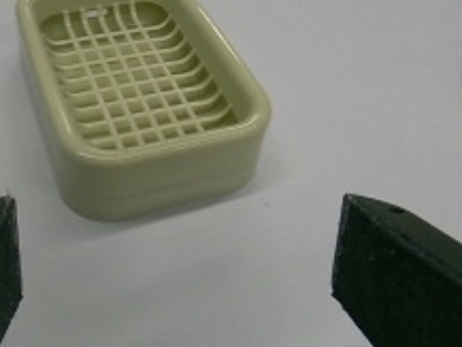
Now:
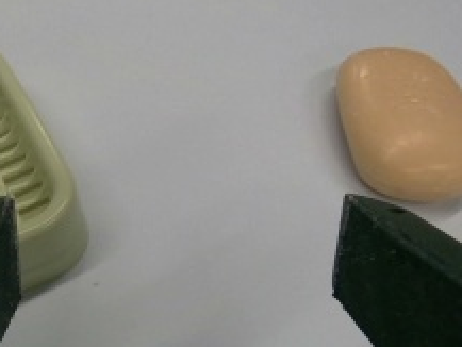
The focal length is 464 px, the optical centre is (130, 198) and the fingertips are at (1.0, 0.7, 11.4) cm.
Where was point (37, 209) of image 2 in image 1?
[223, 123]
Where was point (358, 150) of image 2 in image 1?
out of view
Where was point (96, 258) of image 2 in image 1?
[266, 183]
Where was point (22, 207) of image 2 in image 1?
[205, 121]
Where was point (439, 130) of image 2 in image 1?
out of view
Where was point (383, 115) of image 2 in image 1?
out of view
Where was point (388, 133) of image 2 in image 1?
out of view
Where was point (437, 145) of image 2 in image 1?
out of view
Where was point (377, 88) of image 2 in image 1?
out of view
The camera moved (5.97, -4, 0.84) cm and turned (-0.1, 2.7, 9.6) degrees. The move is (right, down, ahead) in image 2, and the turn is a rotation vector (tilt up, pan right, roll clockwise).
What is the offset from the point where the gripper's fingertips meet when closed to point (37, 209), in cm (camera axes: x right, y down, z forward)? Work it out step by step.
Match in image 1: (223, 123)
Lens distortion: small
Corrected for the turn = (223, 123) rotated by (0.1, -2.7, -9.6) degrees = (187, 110)
Disparity in x = 187 - 37 = 150 px
Pixels from centre = 187 - 130 = 57 px
Depth = (focal length * move right - pixels from centre * move ahead) / disparity = (464 * 5.97 - 57 * 0.84) / 150 = (2770.08 - 47.88) / 150 = 2722.2 / 150 = 18.1 cm
Right of the camera = (x - centre x) * depth / focal length = (37 - 130) * 18.1 / 464 = -3.6 cm
Down from the camera = (y - centre y) * depth / focal length = (209 - 198) * 18.1 / 464 = 0.4 cm
From the fingertips = (right, down, depth) - fingertips = (-3.6, 0.4, 18.1) - (1.0, 0.7, 11.4) = (-4.6, -0.3, 6.7) cm
Is that point where the fingertips would close? no
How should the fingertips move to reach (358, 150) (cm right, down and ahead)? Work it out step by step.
Match in image 1: out of view, so can't triangulate
Depth by eye ~ 20.3 cm
Right of the camera = (x - centre x) * depth / focal length = (358 - 130) * 20.3 / 464 = 10.0 cm
Down from the camera = (y - centre y) * depth / focal length = (150 - 198) * 20.3 / 464 = -2.1 cm
From the fingertips = (right, down, depth) - fingertips = (10.0, -2.1, 20.3) - (1.0, 0.7, 11.4) = (9.0, -2.8, 8.9) cm
Is that point where the fingertips would close? no
